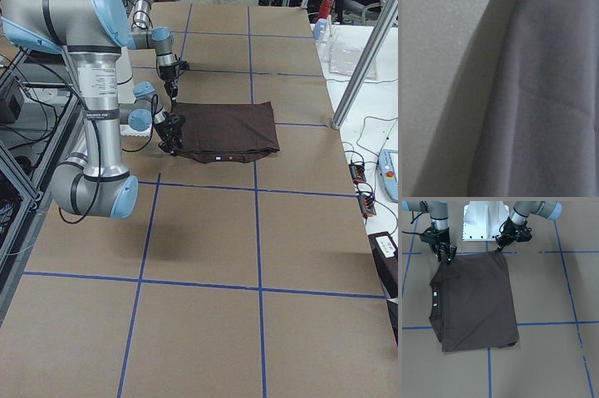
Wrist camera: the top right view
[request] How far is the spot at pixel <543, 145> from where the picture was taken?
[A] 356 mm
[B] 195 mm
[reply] [B] 195 mm
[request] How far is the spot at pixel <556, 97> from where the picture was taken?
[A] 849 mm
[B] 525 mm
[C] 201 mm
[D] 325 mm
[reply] [C] 201 mm
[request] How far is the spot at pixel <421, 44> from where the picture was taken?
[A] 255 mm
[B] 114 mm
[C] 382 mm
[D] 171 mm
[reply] [D] 171 mm
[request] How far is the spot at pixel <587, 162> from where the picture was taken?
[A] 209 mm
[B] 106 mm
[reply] [A] 209 mm
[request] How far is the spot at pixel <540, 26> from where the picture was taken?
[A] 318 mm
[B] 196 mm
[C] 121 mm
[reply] [B] 196 mm
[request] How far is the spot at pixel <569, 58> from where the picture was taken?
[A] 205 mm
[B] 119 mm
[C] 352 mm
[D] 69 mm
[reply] [A] 205 mm
